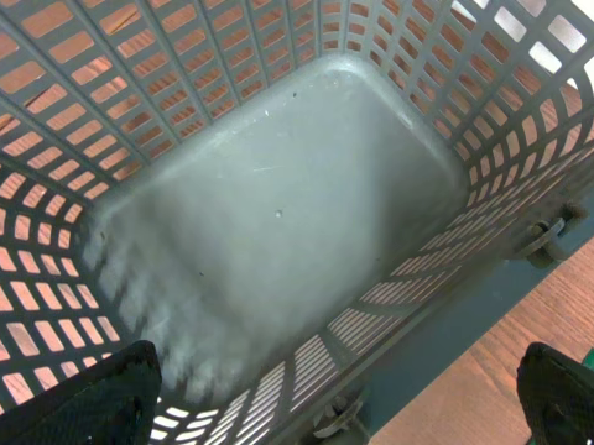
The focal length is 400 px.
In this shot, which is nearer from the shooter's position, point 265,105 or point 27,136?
point 27,136

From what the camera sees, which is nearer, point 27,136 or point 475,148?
point 27,136

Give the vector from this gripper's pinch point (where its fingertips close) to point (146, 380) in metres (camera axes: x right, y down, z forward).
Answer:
(-0.044, 0.004, 0.004)

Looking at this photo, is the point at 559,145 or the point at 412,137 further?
the point at 412,137

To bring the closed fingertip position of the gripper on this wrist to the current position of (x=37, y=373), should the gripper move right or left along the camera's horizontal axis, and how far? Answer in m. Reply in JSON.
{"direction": "left", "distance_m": 0.173}

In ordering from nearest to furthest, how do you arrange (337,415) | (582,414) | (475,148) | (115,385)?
(582,414), (115,385), (337,415), (475,148)

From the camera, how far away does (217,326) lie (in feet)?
1.266

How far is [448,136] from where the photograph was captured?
396 millimetres

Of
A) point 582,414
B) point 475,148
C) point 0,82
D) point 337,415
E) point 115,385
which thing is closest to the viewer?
point 582,414

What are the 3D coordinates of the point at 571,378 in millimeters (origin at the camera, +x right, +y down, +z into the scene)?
(51, 29, 69)

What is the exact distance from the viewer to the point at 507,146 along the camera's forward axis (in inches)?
12.85

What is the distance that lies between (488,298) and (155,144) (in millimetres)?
343

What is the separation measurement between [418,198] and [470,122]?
3.49 inches

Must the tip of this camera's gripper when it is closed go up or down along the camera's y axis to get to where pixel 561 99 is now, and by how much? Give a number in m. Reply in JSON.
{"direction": "up", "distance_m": 0.121}

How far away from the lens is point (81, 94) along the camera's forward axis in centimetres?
29.6

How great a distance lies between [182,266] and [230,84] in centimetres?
18.0

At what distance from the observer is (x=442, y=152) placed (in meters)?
0.405

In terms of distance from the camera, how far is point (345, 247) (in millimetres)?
394

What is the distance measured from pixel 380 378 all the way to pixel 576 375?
8.1 centimetres

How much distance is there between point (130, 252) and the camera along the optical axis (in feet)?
1.330

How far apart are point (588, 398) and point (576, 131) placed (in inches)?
10.54

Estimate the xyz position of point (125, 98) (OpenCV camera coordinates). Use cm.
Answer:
(-13.3, -9.7, 32.6)

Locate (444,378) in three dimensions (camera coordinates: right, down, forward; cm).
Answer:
(14.4, 15.3, 37.8)

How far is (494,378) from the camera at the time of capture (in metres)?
0.374

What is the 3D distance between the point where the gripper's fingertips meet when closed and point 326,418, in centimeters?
5.9

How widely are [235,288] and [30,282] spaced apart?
160 millimetres

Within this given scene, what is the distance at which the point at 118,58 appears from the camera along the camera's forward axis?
28.4cm
